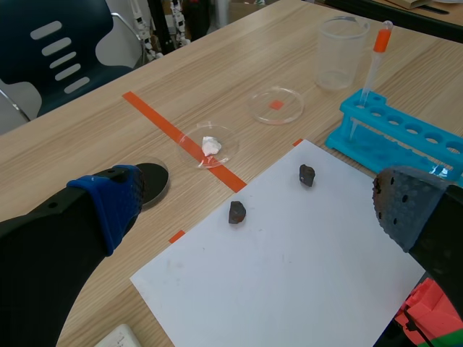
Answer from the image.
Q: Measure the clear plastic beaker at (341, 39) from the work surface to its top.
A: 95 millimeters
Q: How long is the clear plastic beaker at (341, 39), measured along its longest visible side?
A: 120 millimeters
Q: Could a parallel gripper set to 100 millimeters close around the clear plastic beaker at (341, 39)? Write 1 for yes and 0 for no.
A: 1
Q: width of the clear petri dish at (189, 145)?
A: 90 millimeters
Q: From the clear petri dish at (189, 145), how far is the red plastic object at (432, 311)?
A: 344 millimeters
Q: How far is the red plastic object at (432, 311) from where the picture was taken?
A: 238 millimeters
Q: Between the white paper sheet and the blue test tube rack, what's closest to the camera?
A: The white paper sheet
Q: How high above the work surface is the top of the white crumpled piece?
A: 16 millimeters
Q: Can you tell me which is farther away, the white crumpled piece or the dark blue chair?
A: The dark blue chair
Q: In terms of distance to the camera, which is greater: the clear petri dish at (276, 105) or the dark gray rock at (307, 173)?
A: The clear petri dish
